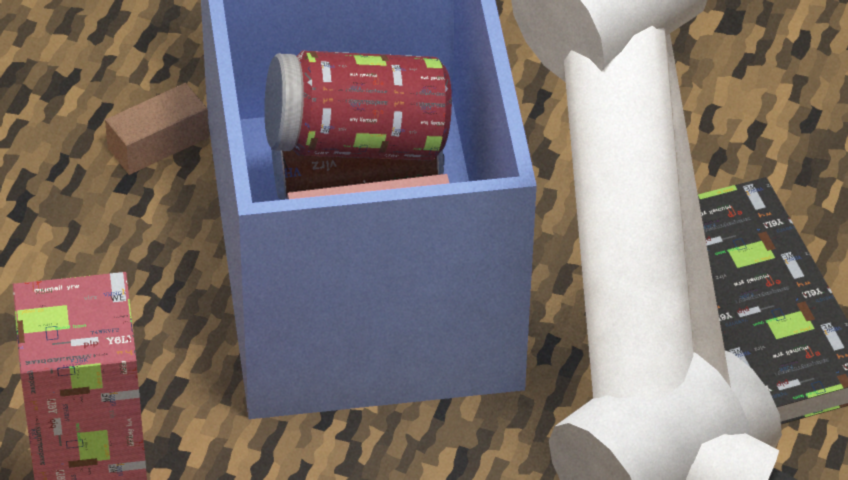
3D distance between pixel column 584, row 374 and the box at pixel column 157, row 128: 0.4 m.
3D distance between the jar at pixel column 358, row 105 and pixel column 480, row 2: 0.1 m.
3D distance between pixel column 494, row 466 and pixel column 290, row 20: 0.4 m.
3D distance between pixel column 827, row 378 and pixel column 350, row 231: 0.4 m.
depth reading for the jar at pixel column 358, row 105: 2.3 m.
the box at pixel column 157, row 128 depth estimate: 2.4 m.
